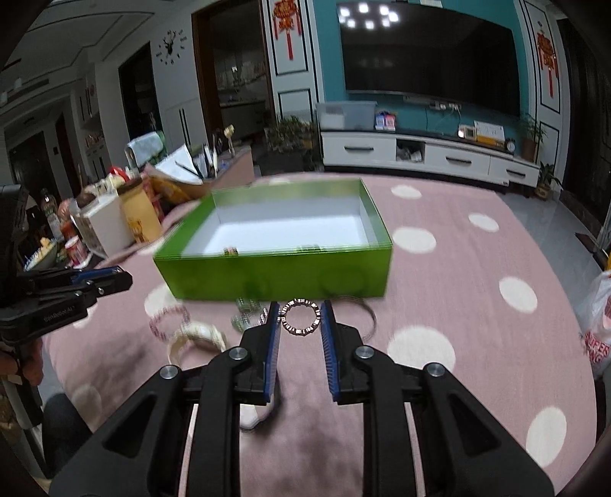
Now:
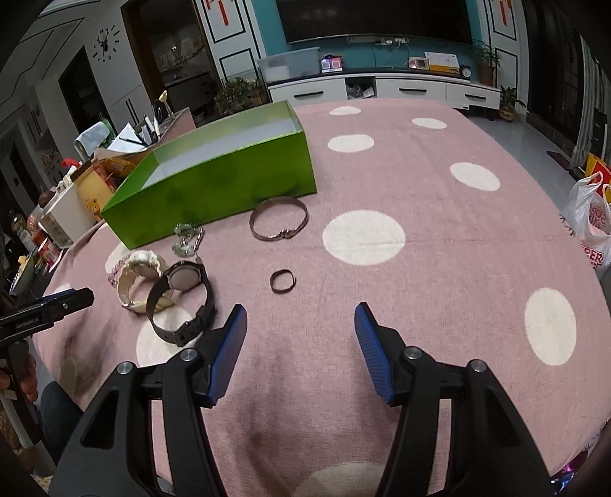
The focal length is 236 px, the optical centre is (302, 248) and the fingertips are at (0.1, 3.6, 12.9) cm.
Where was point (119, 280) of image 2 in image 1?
[172, 343]
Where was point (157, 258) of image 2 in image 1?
[221, 338]
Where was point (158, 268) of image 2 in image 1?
[222, 348]
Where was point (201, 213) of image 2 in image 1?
[264, 289]
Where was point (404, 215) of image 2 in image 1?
[456, 335]
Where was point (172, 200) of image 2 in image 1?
[233, 267]
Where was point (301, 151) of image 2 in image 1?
[383, 262]
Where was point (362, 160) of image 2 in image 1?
[425, 263]
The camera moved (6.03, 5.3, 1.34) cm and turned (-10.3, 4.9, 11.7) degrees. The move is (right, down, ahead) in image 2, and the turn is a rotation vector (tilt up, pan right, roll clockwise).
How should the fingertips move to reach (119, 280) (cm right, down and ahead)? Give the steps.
In image 1: (172, 343)
Lens distortion: too large to triangulate
Estimated depth ≈ 18.9 cm
Right of the camera ≈ -19.0 cm
Down from the camera ≈ 3.3 cm
Offset = (right, down, depth) - fingertips = (-19.0, 3.3, 18.9) - (0.1, 3.6, 12.9) = (-19.1, -0.3, 6.0) cm
Between the fingers? no
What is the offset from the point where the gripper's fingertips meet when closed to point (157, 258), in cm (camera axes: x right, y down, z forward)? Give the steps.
In image 1: (221, 338)
Lens distortion: too large to triangulate
Estimated depth ≈ 19.4 cm
Right of the camera ≈ -13.8 cm
Down from the camera ≈ 1.0 cm
Offset = (right, down, depth) - fingertips = (-13.8, 1.0, 19.4) - (0.1, 3.6, 12.9) = (-13.9, -2.6, 6.5) cm
Between the fingers? no
